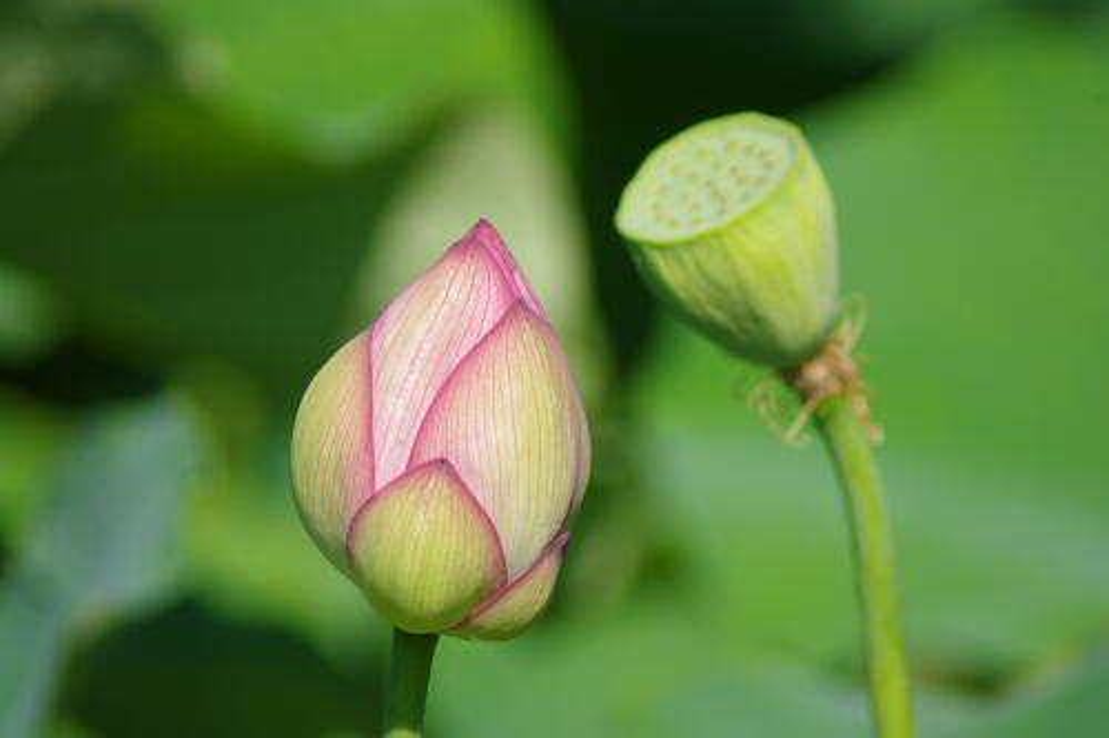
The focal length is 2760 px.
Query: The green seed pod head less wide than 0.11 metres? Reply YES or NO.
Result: YES.
